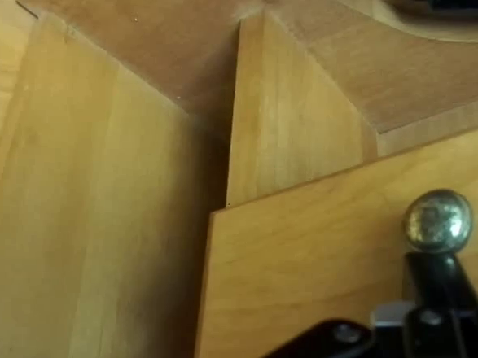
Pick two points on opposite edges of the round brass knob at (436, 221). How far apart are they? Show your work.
Real size ≈ 2.0 cm
Endpoints: (405, 221), (472, 221)
Size in pixels = 472 - 405 = 67 px
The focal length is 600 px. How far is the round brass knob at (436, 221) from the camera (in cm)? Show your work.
Depth = focal length · real size / size in pixels = 600 · 2.0 / 67 = 17.9 cm
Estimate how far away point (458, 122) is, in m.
0.417
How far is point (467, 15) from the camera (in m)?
0.345
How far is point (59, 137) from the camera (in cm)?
31.5
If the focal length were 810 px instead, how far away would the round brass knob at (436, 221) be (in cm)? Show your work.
Depth = focal length · real size / size in pixels = 810 · 2.0 / 67 = 24.2 cm
